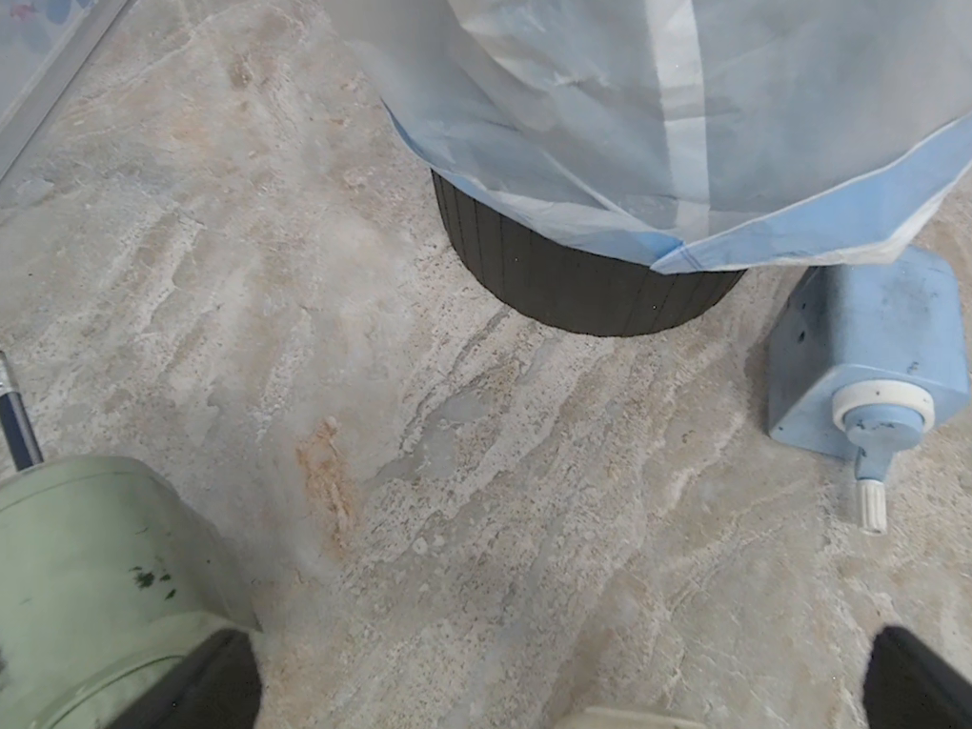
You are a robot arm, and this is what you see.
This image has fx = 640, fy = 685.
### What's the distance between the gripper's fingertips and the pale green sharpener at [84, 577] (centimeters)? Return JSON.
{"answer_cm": 14.8}

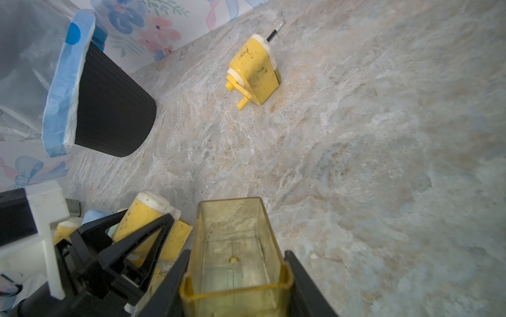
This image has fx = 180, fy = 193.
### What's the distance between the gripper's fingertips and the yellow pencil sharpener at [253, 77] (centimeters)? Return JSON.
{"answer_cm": 25.1}

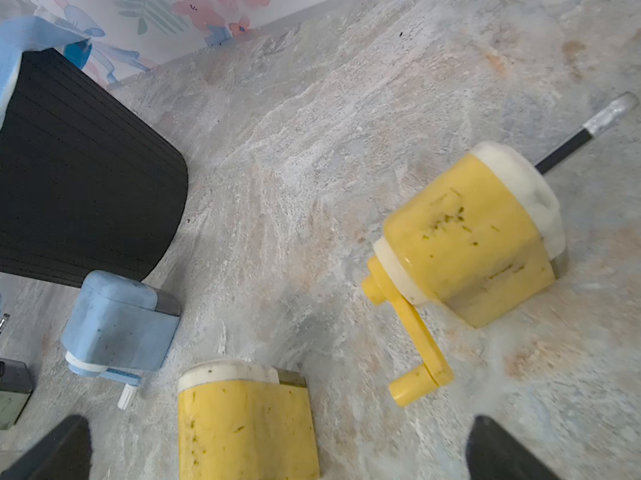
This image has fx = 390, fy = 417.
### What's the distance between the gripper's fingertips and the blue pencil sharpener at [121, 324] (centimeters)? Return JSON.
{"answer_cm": 26.2}

